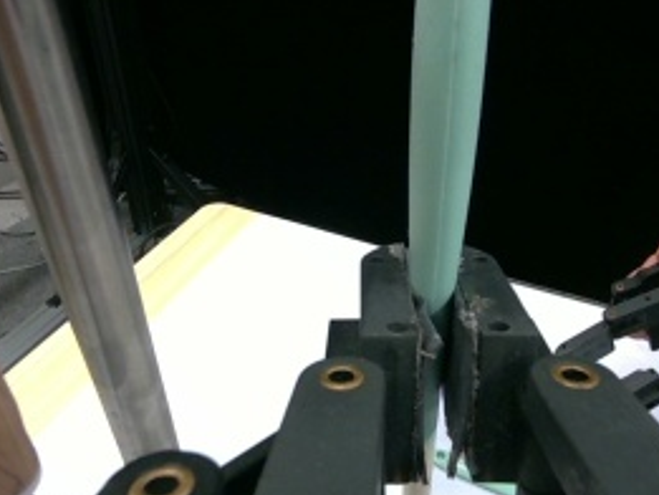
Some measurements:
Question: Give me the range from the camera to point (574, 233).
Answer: 47.1 in

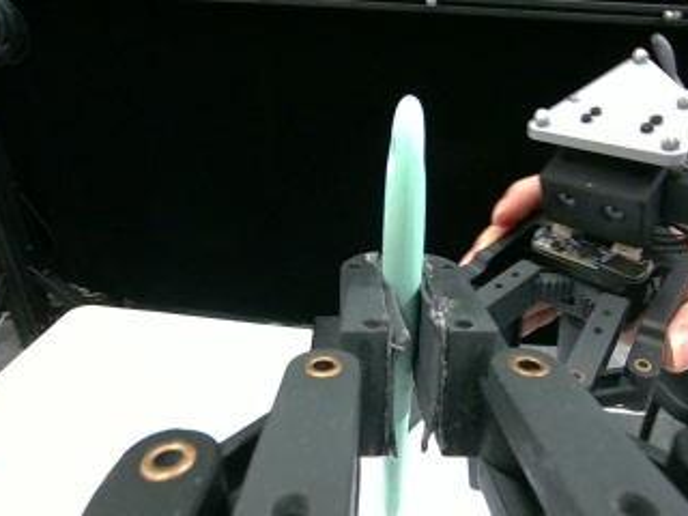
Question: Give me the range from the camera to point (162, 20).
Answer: 41.3 in

